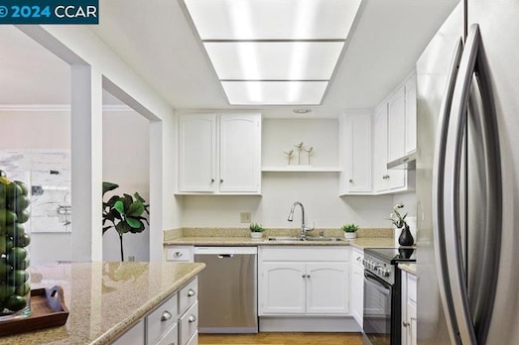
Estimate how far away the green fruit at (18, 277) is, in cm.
90.0
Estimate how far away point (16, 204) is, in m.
0.89
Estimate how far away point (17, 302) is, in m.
0.91
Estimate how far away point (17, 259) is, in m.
0.88
